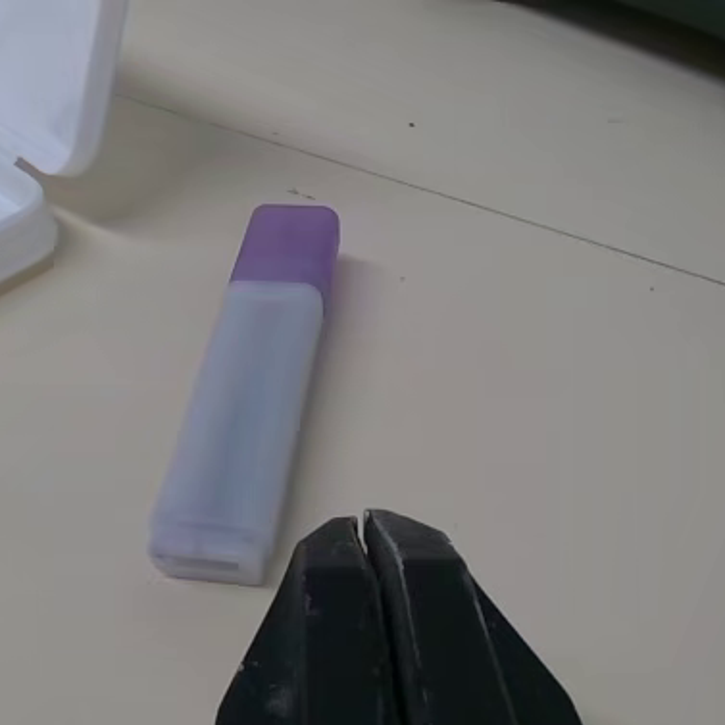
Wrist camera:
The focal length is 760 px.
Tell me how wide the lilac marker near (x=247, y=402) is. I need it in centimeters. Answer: ~2.7 centimeters
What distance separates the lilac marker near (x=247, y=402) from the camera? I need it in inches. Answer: ~6.9 inches
